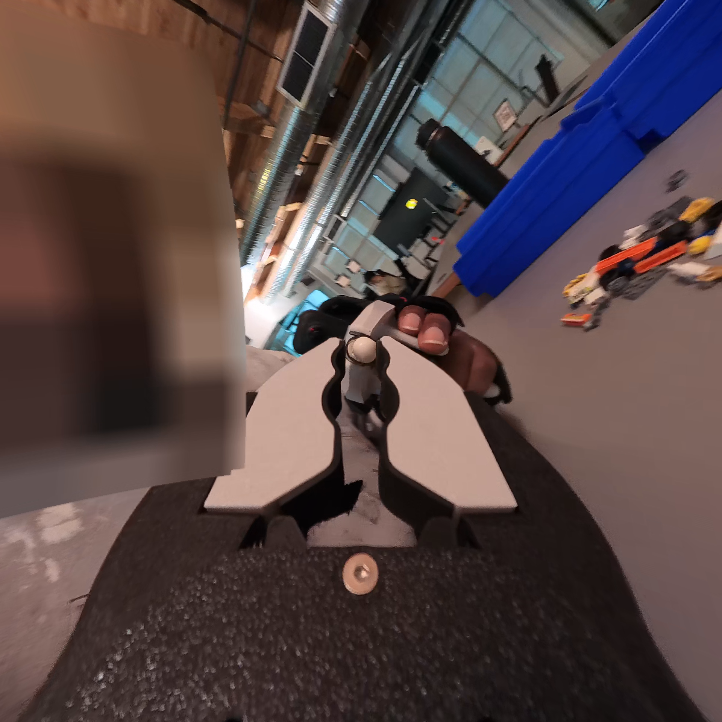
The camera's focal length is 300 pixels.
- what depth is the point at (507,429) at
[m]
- About 0.08 metres.
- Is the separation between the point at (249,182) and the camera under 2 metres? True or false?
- False.
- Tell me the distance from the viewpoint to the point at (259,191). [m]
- About 3.66 metres.
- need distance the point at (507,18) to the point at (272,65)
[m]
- About 4.19 metres.
